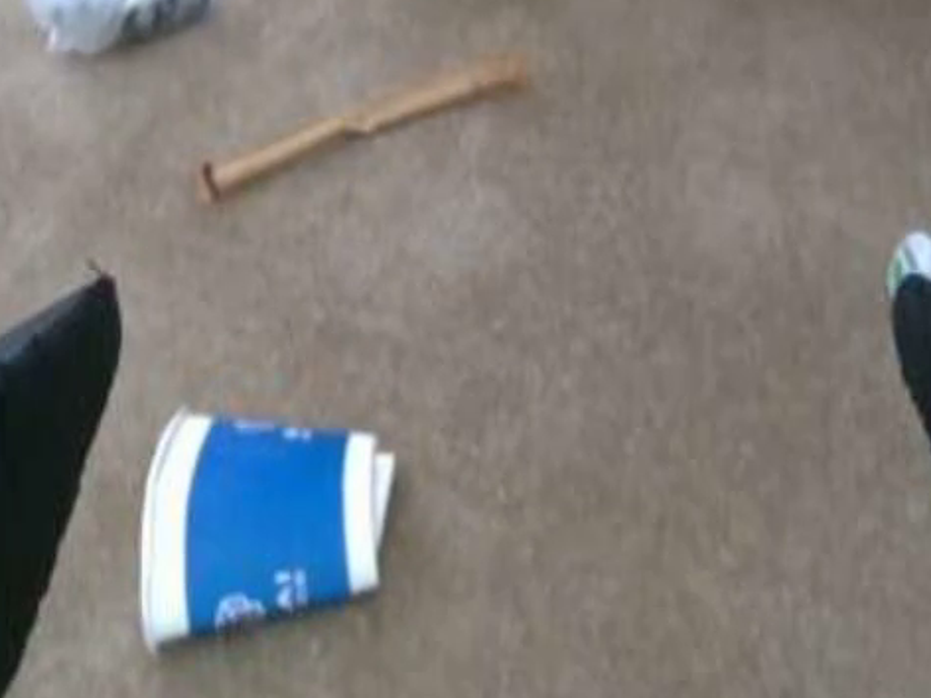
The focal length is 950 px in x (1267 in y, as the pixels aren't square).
Could you estimate how far the blue-white paper cup is from the camera in mm?
approx. 473 mm
From this photo, how wide is the blue-white paper cup in mm?
approx. 118 mm
